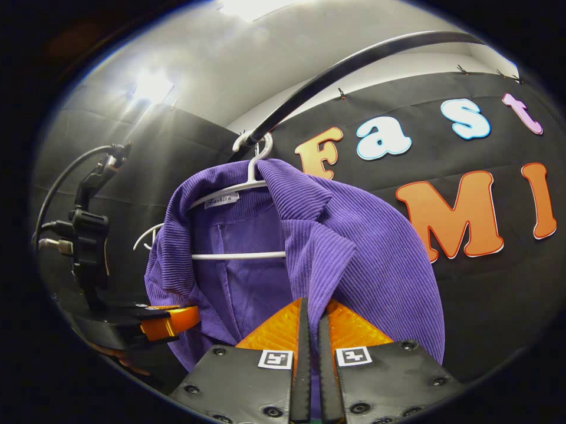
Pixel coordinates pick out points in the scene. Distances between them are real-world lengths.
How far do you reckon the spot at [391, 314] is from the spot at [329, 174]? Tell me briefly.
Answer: About 0.820 meters apart.
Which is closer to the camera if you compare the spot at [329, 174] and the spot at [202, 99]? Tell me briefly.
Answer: Looks like the spot at [329, 174].
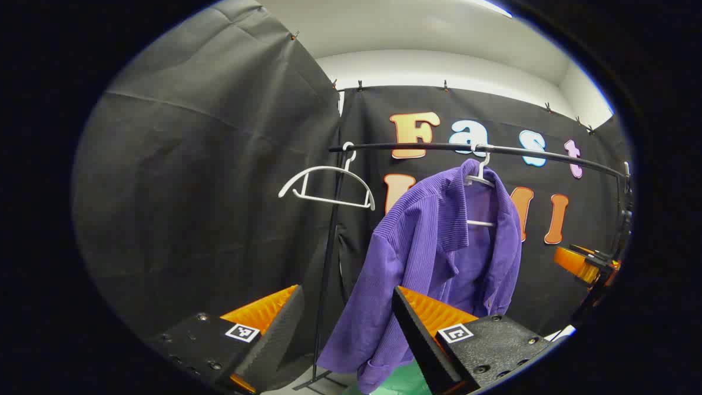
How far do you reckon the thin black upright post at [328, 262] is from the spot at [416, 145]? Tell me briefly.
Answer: About 0.412 meters apart.
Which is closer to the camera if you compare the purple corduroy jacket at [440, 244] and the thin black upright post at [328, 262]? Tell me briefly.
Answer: Looks like the purple corduroy jacket.
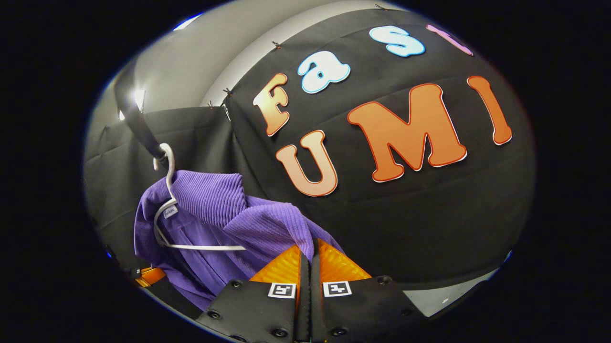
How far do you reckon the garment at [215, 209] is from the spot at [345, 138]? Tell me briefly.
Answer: About 0.552 meters apart.
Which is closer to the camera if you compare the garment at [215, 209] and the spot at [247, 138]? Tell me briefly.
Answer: Looks like the garment at [215, 209].
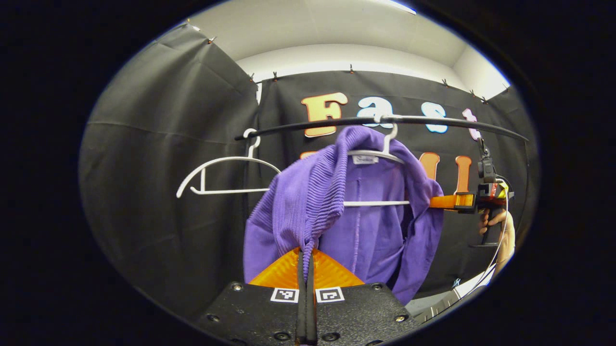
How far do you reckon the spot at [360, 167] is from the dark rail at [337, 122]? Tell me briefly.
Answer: About 0.122 meters apart.
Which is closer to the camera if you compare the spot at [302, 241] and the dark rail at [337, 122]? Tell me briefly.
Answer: Looks like the spot at [302, 241].
